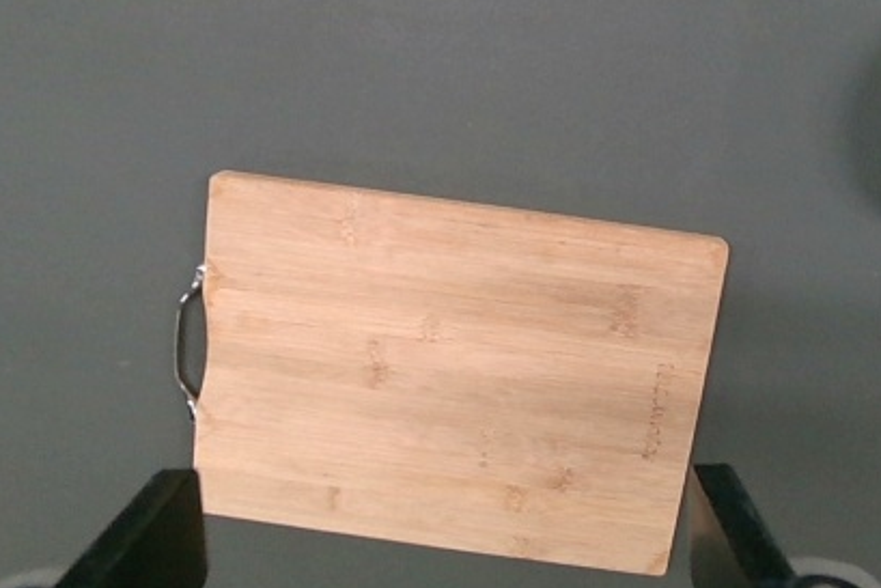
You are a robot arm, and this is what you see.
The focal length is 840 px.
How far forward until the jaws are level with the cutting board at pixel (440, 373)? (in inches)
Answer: 14.9 inches
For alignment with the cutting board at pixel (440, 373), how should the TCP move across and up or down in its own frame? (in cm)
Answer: left by 3.1 centimetres and down by 8.2 centimetres
